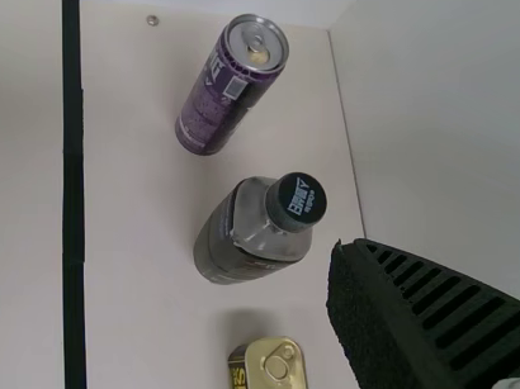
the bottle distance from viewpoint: 36.3 cm
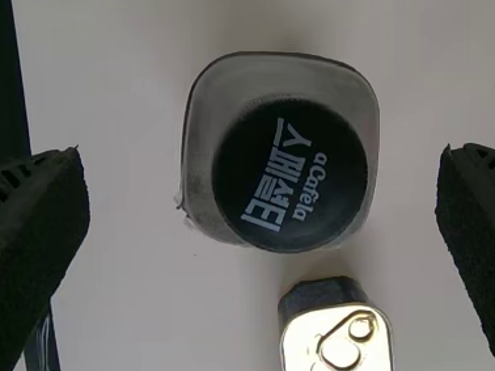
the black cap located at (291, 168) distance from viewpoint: 12.6 cm
